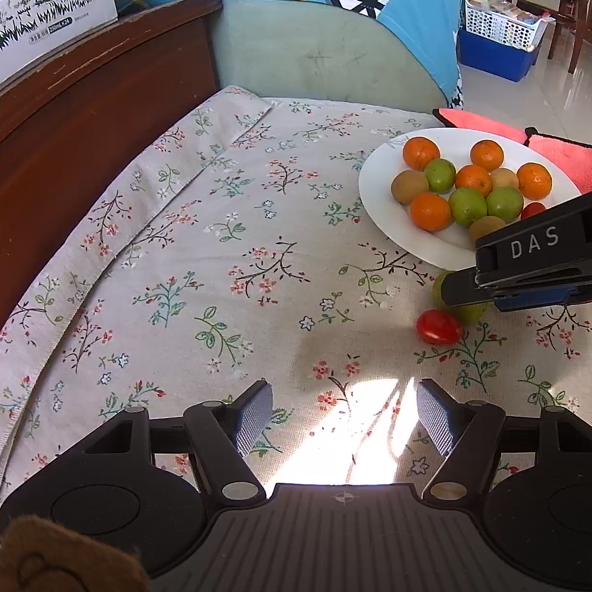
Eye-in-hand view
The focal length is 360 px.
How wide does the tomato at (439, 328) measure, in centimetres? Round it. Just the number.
2
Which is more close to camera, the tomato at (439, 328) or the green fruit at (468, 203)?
tomato
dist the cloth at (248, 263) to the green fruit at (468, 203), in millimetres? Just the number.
165
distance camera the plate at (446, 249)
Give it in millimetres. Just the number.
243
